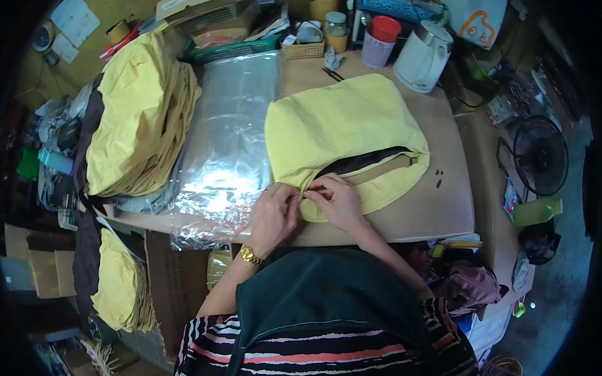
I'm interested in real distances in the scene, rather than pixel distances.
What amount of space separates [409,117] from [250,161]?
384 mm

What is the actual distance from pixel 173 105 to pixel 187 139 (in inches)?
4.16

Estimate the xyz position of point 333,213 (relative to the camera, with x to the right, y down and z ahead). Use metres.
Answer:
(0.058, 0.045, 0.347)

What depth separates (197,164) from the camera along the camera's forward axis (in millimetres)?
439

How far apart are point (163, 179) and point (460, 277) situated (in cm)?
75.8

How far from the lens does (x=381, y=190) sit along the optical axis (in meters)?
0.409

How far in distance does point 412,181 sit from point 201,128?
1.773ft

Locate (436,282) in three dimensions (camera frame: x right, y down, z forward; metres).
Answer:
(0.376, 0.258, 0.407)

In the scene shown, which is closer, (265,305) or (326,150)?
(265,305)

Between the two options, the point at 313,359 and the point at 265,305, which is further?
the point at 265,305

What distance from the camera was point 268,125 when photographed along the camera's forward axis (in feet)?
1.257

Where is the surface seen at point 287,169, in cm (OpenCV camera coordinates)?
(-2.4, -3.4, 36.9)

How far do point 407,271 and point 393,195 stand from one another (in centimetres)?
16.7

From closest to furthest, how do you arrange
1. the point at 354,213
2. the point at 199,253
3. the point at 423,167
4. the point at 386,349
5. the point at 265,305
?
1. the point at 386,349
2. the point at 265,305
3. the point at 354,213
4. the point at 423,167
5. the point at 199,253

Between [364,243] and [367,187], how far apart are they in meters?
0.132

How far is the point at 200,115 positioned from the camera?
467 millimetres

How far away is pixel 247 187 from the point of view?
0.431 m

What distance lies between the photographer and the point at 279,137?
368 mm

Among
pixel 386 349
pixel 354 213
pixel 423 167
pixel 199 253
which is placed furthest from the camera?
pixel 199 253

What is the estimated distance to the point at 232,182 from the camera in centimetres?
43.1

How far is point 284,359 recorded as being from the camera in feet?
0.474

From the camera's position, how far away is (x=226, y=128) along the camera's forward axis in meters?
0.462
